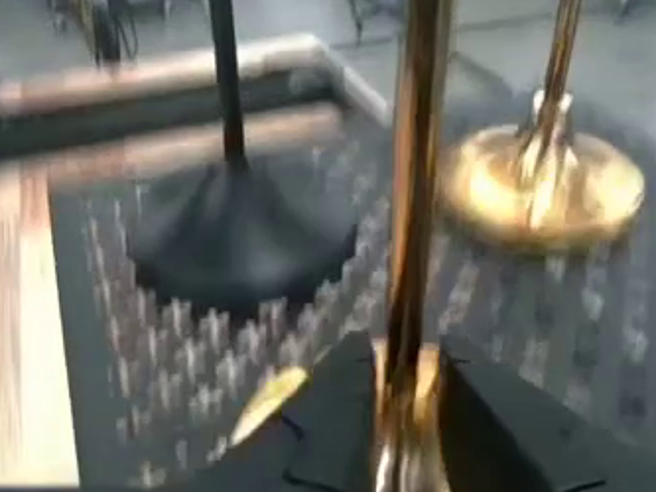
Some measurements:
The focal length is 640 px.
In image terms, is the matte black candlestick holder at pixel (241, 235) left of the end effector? yep
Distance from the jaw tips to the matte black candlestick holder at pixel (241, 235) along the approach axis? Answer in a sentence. Along where the gripper points, the separation between its tips and the matte black candlestick holder at pixel (241, 235) is 6.7 centimeters.
